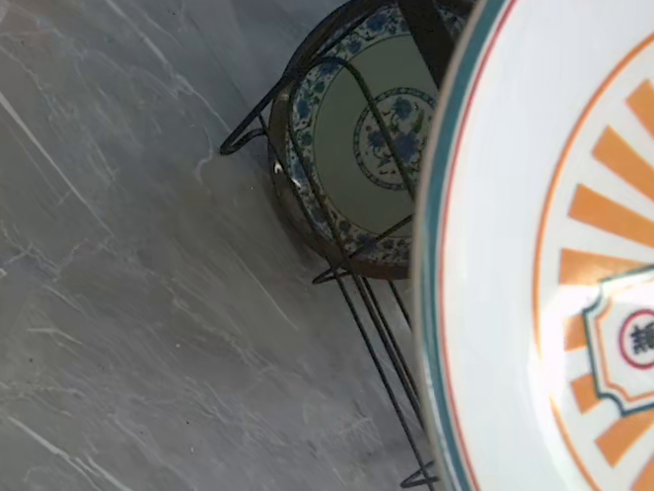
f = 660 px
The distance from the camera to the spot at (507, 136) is 142 mm.
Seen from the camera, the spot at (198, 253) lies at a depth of 384 mm.
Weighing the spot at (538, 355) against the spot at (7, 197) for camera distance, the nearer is the spot at (538, 355).
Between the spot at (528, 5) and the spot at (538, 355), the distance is 62 mm.
